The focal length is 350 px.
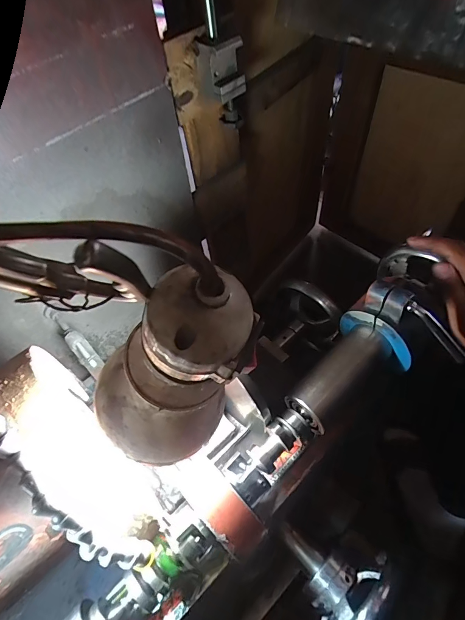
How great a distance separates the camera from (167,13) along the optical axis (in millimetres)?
553

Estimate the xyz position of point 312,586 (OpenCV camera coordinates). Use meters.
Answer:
(0.084, 0.290, 0.373)

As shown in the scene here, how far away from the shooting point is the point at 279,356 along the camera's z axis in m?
0.495

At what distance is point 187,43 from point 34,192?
27.3 centimetres

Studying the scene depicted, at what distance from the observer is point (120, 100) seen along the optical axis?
42.1 centimetres

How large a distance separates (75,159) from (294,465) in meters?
0.422

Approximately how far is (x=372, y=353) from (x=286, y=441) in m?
0.115

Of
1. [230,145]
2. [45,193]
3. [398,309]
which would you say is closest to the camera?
[398,309]

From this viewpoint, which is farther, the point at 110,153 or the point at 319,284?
the point at 319,284

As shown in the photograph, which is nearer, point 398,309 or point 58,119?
point 398,309

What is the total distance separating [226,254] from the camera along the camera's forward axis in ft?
3.622

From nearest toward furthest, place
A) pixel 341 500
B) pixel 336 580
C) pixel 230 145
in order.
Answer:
pixel 336 580, pixel 230 145, pixel 341 500

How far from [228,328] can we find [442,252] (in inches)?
12.53

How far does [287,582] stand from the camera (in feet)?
1.320

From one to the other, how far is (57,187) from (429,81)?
90.2 cm

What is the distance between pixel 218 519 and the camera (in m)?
0.258

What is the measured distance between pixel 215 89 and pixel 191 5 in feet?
0.500

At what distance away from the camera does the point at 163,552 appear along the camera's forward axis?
26.9 cm

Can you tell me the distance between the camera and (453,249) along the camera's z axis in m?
0.334

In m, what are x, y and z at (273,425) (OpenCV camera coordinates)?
(0.037, 0.103, 0.317)

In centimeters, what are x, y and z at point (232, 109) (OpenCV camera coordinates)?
(0.0, -29.0, 51.4)

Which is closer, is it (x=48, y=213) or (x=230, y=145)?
(x=48, y=213)

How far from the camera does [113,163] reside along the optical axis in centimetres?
45.8
